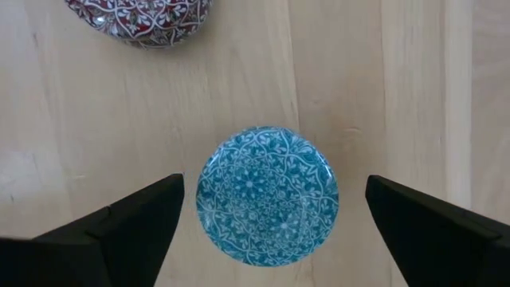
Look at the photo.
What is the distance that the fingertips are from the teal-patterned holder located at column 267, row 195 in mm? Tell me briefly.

7 mm, roughly.

